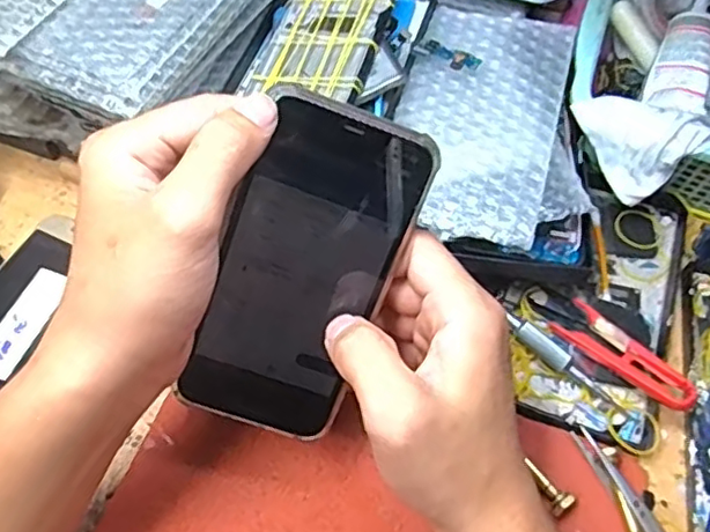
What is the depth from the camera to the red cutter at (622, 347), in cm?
37.9
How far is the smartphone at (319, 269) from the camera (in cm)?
29.4
